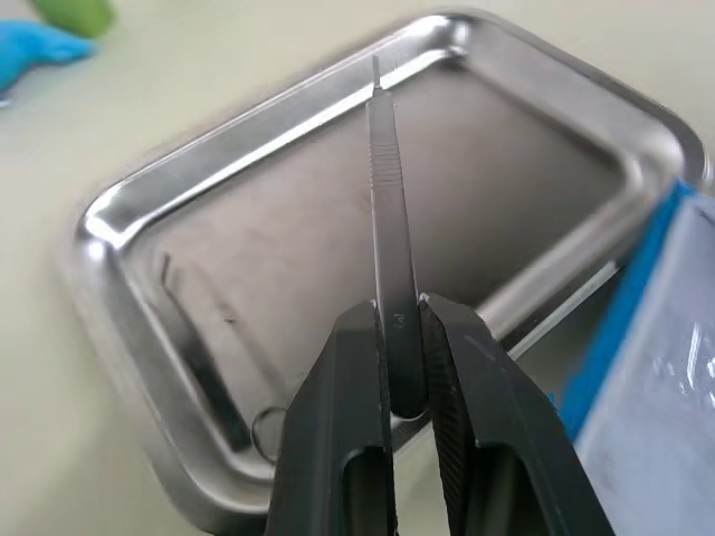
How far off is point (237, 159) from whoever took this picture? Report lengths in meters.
roughly 0.274 meters
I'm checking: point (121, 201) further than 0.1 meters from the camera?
yes
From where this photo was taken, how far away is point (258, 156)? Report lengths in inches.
roughly 11.0 inches
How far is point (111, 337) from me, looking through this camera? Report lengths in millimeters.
roughly 213 millimeters
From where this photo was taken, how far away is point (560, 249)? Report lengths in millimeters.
roughly 224 millimeters
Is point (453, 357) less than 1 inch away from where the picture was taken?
no
